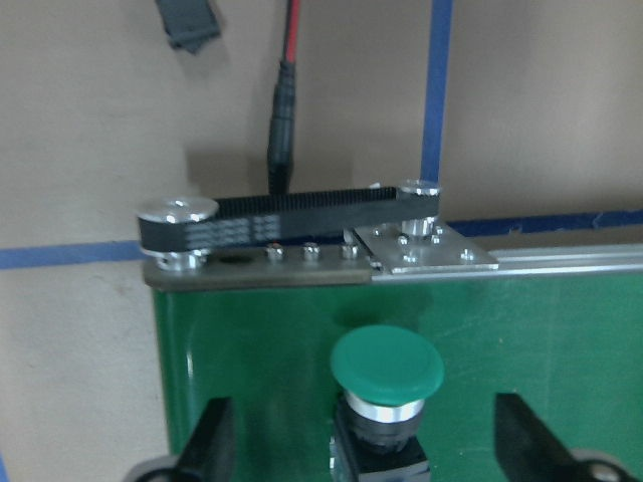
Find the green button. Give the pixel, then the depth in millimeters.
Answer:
(387, 368), 160 millimeters

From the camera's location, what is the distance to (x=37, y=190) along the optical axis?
20.9 cm

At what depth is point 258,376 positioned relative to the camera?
17.9 centimetres

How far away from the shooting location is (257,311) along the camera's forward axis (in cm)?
17.0

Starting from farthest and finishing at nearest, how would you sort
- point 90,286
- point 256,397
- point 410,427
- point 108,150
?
point 90,286 → point 108,150 → point 256,397 → point 410,427

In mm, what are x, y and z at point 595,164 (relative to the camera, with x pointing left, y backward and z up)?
(-151, -260, 44)

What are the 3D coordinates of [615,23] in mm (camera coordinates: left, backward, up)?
(-147, -234, 111)

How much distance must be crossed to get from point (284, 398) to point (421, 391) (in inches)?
2.30

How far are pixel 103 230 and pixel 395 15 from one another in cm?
16.8

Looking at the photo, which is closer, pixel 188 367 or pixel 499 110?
pixel 188 367

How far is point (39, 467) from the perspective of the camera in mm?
259

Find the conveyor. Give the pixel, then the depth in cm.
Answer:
[251, 352], 17.5 cm

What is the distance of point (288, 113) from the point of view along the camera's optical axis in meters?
0.213

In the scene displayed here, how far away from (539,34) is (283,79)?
129 mm

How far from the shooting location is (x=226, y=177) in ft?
0.730

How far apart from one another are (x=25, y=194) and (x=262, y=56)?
123 mm

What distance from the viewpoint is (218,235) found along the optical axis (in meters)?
0.163

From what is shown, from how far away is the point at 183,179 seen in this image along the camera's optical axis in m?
0.219

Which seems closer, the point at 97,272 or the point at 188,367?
the point at 188,367
